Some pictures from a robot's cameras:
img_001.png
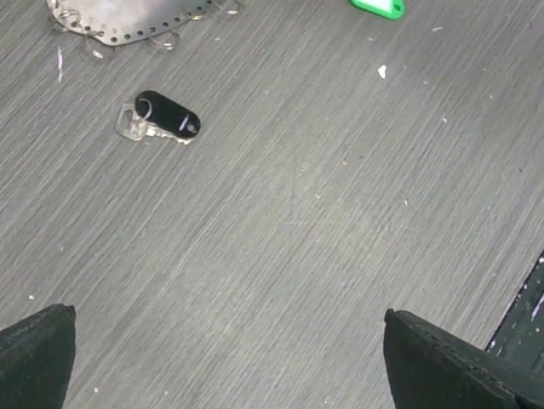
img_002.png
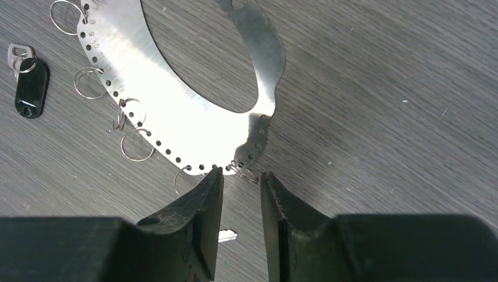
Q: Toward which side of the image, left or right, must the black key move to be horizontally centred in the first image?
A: Right
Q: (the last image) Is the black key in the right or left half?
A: Left
